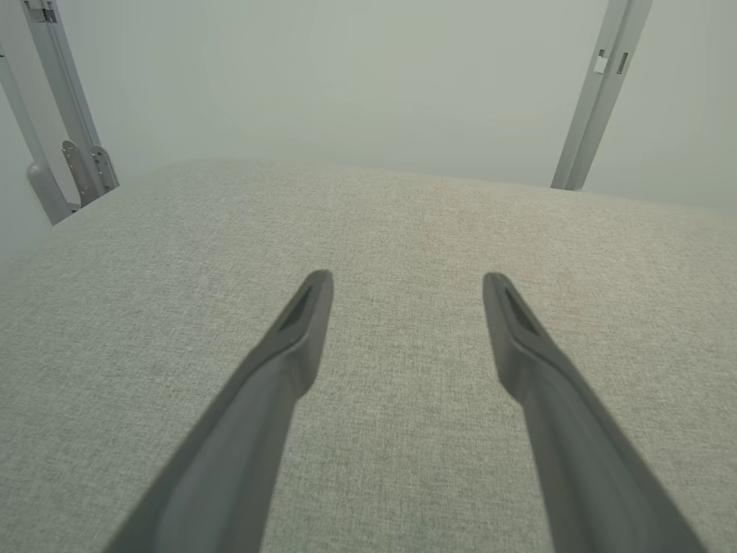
depth at the surface at [603, 151]: 0.692 m
depth to the surface at [630, 61]: 0.591 m
the surface at [474, 22] ↔ the surface at [453, 456] distance: 0.670 m
relative depth the surface at [474, 22] wrt the surface at [453, 456]: 0.409 m
the surface at [67, 450] camera depth: 0.182 m
